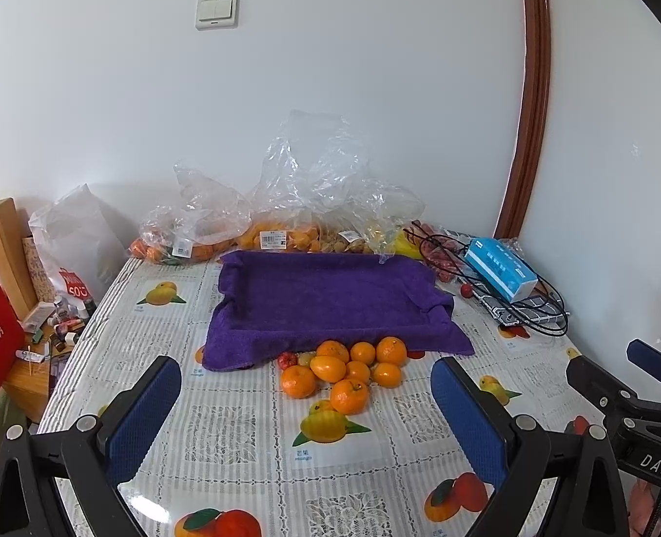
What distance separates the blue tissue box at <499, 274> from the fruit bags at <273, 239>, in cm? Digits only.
46.7

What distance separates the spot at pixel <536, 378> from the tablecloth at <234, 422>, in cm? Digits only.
44.9

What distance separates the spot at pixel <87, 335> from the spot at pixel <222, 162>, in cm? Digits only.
44.9

